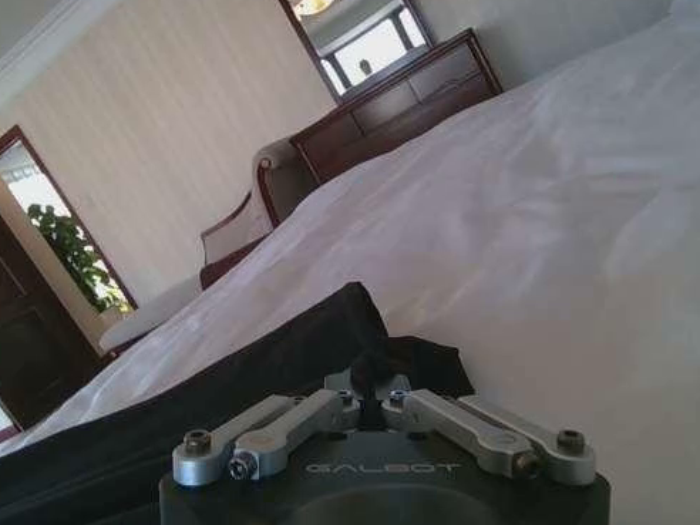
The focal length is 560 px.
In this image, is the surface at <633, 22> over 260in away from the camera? No
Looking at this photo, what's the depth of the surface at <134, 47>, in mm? 3770mm
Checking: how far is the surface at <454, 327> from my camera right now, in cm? 33.1cm
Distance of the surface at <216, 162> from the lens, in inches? 154.3in
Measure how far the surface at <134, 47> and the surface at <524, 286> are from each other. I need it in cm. 407.3cm
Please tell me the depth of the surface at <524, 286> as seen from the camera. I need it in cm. 32.9cm
